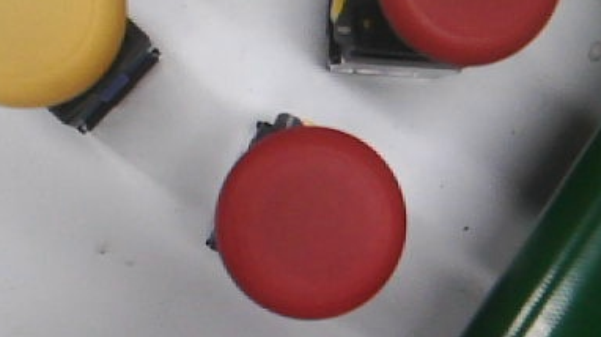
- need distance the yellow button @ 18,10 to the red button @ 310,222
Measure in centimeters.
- approx. 6.5 cm
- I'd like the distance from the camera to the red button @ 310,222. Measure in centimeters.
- approx. 15.0 cm
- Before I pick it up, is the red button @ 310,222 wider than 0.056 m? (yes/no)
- no
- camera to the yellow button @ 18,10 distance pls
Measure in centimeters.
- approx. 13.8 cm
